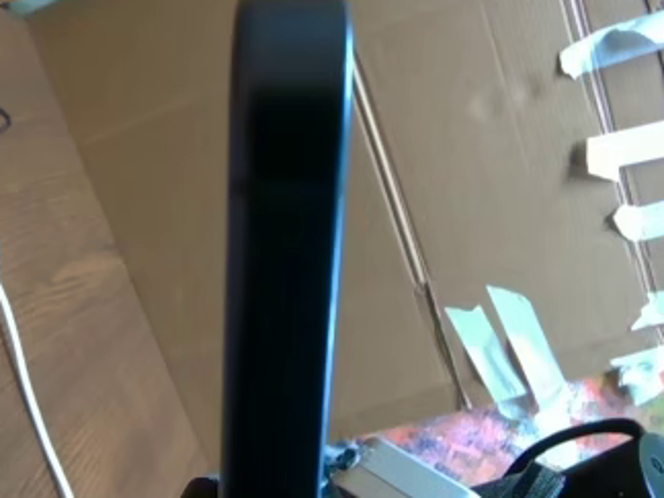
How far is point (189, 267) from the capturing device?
105.5 centimetres

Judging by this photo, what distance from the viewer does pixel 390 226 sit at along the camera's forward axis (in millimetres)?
1036

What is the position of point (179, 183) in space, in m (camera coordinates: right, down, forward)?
(-0.240, -0.103, 1.028)

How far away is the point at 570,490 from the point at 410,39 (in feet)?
2.691

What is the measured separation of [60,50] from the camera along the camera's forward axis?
991mm

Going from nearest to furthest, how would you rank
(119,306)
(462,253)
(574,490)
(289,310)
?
1. (289,310)
2. (574,490)
3. (119,306)
4. (462,253)

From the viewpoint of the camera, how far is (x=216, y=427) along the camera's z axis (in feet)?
3.622

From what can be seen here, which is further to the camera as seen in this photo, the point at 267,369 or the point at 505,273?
the point at 505,273

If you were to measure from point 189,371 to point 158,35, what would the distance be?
53.7 cm

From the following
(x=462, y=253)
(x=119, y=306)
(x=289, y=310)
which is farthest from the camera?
(x=462, y=253)

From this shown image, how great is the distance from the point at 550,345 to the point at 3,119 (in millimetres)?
853

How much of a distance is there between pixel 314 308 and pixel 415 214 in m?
0.980

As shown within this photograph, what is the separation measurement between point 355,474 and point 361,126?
84.4 cm

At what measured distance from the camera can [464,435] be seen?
111.1 cm

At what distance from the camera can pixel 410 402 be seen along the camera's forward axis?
1096 millimetres

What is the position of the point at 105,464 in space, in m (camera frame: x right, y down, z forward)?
(-0.278, 0.265, 0.779)

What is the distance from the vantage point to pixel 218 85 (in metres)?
0.998

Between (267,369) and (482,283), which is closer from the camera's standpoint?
(267,369)

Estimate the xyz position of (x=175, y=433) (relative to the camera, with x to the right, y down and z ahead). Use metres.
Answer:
(-0.248, 0.292, 1.022)

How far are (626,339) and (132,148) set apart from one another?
2.648 feet

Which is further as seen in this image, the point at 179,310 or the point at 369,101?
the point at 179,310

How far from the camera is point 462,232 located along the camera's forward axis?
1.036m

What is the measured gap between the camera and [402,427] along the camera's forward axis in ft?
3.621
